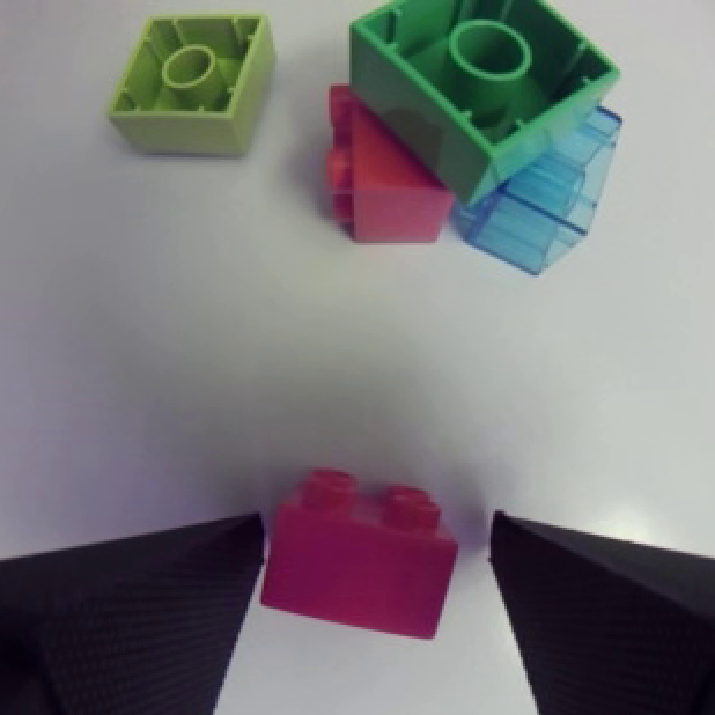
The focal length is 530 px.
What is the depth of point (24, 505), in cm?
11.3
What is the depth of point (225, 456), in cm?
11.6
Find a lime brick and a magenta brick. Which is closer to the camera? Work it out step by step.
Lime brick: pixel (195, 75), depth ≈ 10.7 cm
Magenta brick: pixel (355, 568), depth ≈ 8.6 cm
Compare the depths: 8.6 < 10.7
Answer: magenta brick
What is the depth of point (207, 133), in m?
0.106
